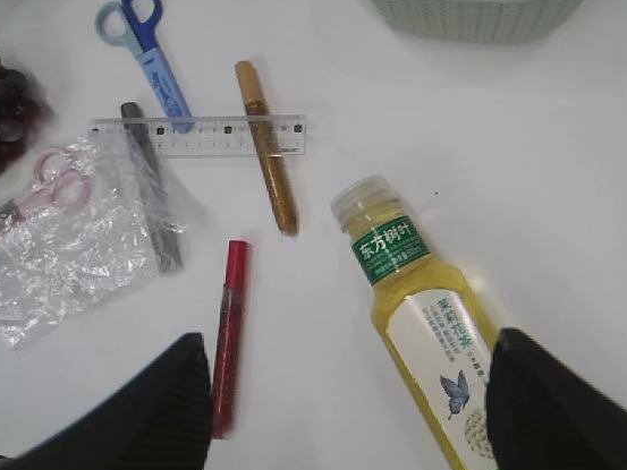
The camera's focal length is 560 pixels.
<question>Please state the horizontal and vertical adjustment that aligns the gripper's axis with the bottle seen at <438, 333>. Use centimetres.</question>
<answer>Right: 5.2 centimetres; down: 10.1 centimetres</answer>
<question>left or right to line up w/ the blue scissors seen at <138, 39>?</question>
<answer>Left</answer>
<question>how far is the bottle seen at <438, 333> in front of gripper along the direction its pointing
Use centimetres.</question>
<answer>~14.7 centimetres</answer>
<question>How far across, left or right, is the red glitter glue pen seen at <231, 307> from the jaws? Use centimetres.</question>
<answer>Left: 7.2 centimetres</answer>
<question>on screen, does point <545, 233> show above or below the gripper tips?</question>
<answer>Above</answer>
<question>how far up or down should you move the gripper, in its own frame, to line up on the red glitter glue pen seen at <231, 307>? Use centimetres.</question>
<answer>Down: 12.8 centimetres</answer>
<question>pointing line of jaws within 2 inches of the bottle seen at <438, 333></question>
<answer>Nope</answer>
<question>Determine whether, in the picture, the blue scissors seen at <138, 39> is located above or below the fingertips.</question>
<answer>Above</answer>
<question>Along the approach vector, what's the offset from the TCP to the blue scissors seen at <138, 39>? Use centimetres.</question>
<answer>~35.0 centimetres</answer>
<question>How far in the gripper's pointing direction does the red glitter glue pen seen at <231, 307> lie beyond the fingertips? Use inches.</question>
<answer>~8.6 inches</answer>
